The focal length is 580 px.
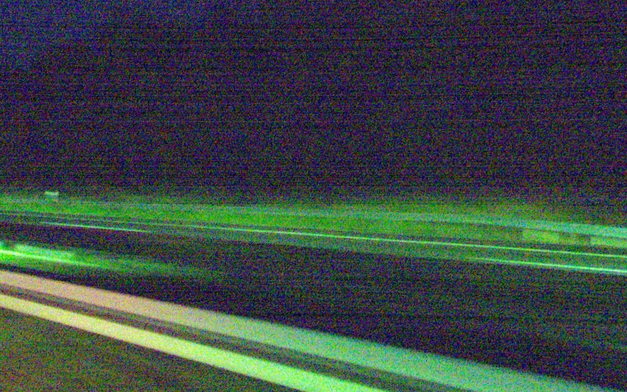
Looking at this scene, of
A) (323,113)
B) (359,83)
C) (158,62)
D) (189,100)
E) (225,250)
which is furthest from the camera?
(158,62)

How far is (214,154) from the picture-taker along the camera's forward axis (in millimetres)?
34884

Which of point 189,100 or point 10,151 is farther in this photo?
point 10,151

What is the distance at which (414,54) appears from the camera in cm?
2753

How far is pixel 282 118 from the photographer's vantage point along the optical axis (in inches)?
1268

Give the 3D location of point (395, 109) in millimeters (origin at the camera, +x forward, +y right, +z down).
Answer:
(27542, 3686, -3902)

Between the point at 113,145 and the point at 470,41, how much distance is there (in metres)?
25.6

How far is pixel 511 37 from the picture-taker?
26769 mm

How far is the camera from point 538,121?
86.0ft

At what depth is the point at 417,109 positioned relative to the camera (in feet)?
87.8

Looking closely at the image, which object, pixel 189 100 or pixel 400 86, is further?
pixel 189 100

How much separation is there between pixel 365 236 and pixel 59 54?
144ft

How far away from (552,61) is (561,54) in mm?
1536

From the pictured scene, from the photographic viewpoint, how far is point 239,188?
1318 inches

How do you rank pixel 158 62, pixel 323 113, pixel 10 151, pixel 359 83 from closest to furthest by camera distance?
pixel 359 83, pixel 323 113, pixel 158 62, pixel 10 151

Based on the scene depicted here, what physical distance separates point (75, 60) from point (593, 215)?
45.7 m

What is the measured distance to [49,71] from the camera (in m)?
51.6

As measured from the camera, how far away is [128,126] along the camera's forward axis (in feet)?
128

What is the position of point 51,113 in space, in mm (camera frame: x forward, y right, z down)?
(48497, -23067, -7018)

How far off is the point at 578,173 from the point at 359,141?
9.58 meters

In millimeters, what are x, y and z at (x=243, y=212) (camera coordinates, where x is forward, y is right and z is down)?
(27826, -3403, 766)

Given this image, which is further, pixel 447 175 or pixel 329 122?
pixel 329 122

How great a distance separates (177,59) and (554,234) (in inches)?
1095
